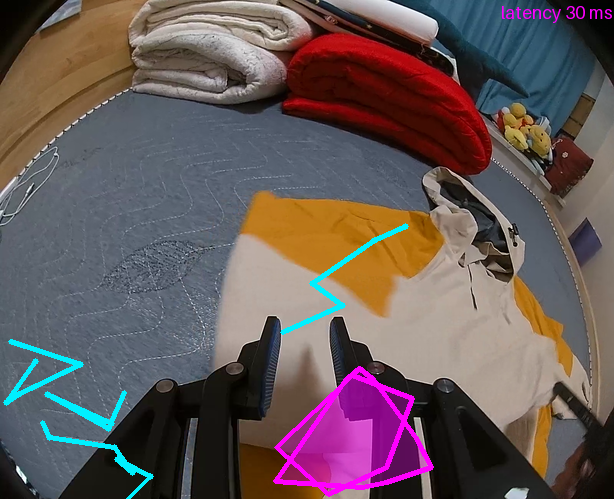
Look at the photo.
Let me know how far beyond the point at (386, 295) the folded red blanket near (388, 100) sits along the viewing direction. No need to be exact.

159 millimeters

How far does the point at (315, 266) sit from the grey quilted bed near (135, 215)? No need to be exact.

262 millimeters

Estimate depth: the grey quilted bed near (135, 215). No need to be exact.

266 millimeters

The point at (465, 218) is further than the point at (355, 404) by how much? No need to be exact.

218 millimeters

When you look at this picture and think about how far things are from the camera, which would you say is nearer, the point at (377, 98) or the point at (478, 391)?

the point at (478, 391)

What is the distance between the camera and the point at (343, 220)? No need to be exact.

311 millimeters

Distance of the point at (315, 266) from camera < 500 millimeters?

yes

